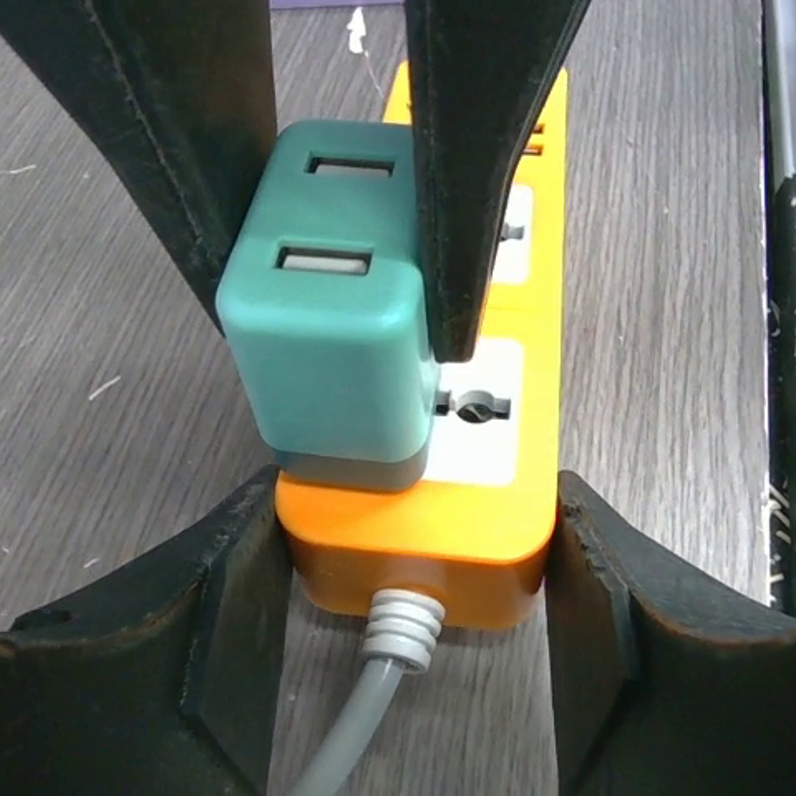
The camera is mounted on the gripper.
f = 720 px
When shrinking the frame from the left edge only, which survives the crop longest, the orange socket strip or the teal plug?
The orange socket strip
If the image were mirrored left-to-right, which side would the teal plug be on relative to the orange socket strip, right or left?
Right
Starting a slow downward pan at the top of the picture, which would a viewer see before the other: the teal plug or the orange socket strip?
The teal plug
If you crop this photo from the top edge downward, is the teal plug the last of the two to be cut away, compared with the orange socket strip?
No
